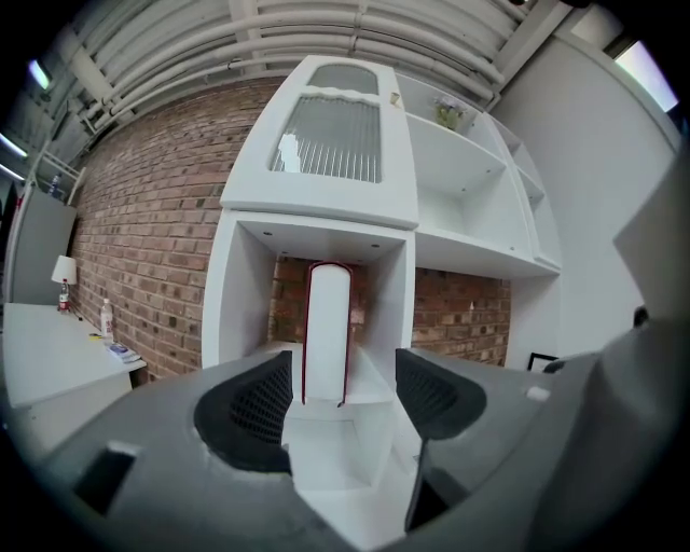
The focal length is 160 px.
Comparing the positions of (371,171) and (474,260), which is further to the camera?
(474,260)

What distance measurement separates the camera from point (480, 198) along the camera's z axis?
469 millimetres

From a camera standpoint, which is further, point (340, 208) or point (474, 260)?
point (474, 260)

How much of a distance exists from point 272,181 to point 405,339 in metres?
0.297

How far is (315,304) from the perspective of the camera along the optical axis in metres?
0.180

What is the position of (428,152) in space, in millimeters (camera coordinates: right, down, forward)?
(249, -362, 391)

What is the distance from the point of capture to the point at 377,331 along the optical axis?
0.315 metres

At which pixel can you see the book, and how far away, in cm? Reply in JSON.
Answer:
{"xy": [327, 328], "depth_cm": 17.5}

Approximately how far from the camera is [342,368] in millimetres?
171

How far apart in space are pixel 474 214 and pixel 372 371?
2.105 ft

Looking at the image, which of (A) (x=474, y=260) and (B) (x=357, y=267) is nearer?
(A) (x=474, y=260)

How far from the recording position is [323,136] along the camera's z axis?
9.28 inches

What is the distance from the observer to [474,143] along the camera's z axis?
1.035 feet

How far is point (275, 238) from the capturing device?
11.11 inches

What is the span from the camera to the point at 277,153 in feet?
0.722

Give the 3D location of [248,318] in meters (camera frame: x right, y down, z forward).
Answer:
(-0.183, 0.086, 0.276)

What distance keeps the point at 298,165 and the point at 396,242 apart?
196mm

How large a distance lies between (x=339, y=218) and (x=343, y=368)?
19.5 cm
